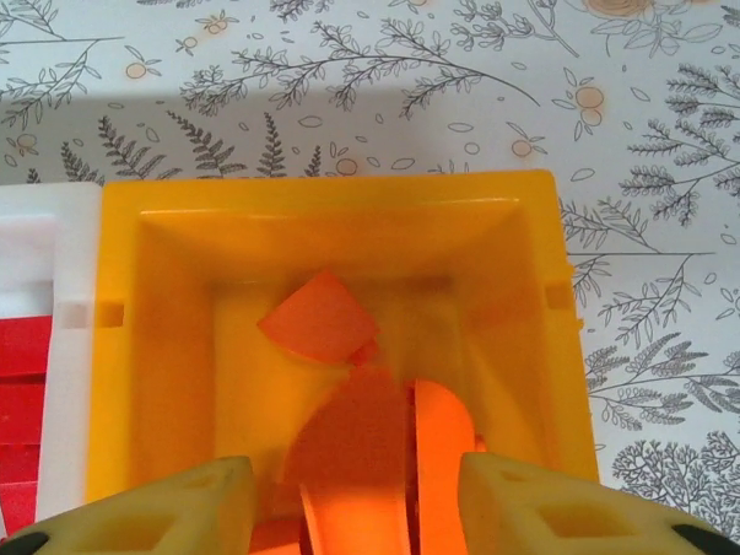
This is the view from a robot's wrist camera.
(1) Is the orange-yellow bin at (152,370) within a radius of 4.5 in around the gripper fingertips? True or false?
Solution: true
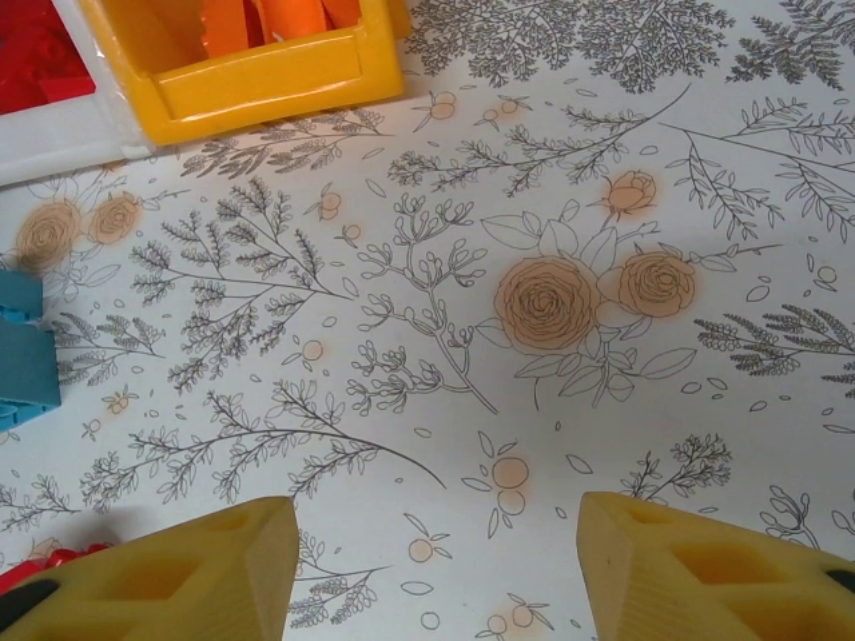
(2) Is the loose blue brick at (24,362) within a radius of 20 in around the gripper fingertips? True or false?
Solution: true
